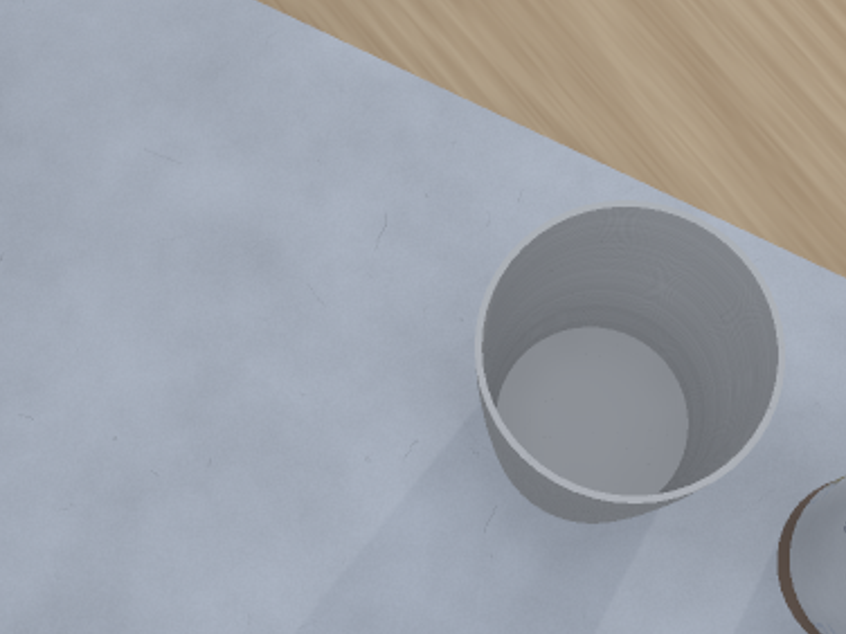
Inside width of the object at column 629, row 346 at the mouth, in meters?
0.06
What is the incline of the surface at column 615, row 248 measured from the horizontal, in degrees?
89
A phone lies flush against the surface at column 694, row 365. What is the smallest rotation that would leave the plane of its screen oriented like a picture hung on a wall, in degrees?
3
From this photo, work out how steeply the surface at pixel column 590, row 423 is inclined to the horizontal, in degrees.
0
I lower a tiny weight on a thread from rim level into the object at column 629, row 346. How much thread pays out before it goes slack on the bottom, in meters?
0.10
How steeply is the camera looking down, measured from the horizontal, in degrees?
76
